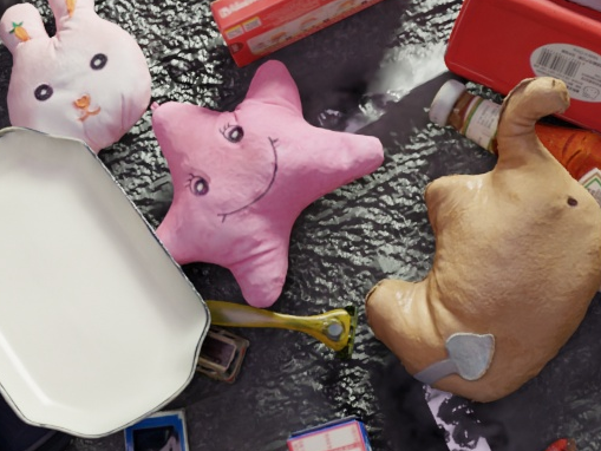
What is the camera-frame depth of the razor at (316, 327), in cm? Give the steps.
Opposite edges: (205, 302), (353, 336)
Actual size across the view: about 11.5 cm
Size in the image = sqrt((353 - 205)^2 + (336 - 302)^2) = 152 px
Focal length: about 1080 px
Distance from the camera = focal length * actual size / size in the image = 1080 * 11.5 / 152 = 81.7 cm
